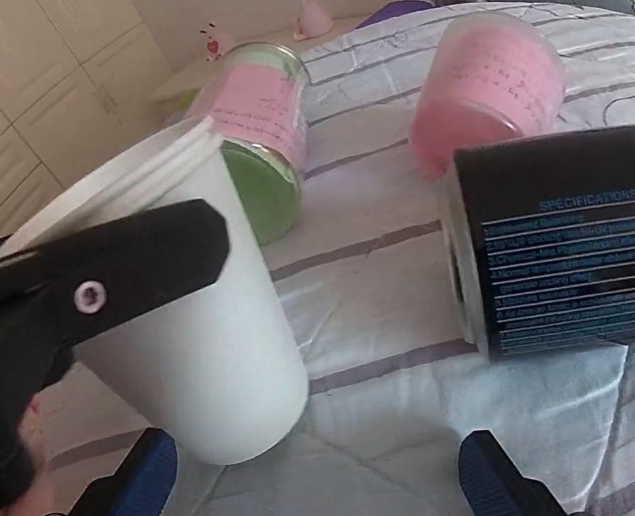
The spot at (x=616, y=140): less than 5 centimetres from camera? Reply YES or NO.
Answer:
NO.
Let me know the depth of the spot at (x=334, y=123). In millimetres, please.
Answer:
270 millimetres.
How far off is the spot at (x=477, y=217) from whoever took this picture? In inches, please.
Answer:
3.8 inches.
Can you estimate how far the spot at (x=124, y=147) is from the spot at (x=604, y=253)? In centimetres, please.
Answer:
205.1 centimetres.
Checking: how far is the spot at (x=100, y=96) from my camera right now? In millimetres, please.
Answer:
1680 millimetres.
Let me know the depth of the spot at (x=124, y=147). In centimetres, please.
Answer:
183.2 centimetres.
